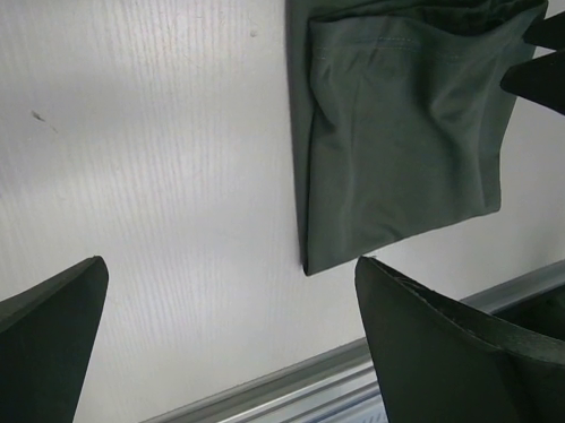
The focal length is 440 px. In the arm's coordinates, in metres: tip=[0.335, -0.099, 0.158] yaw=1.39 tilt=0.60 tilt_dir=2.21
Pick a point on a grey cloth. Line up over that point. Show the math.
Grey cloth: pixel (405, 29)
Going straight down, the gripper lands at: (119, 154)
Offset right in the picture: about 0.195 m
Offset up in the picture: about 0.066 m
Picture right, in the arm's axes = (cos(yaw), sin(yaw)) = (cos(1.39), sin(1.39)) = (0.180, 0.984)
Picture up, in the arm's axes = (-sin(yaw), cos(yaw)) = (-0.984, 0.180)
Move = offset right * picture right + offset up * picture up = 0.195 * (0.180, 0.984) + 0.066 * (-0.984, 0.180) = (-0.030, 0.204) m
New position = tip + move = (0.335, -0.099) + (-0.030, 0.204) = (0.305, 0.105) m
Distance to move = sqrt((-0.030)^2 + 0.204^2) = 0.206 m
Already lined up (within 0.02 m)? 0.206 >= 0.02, so no
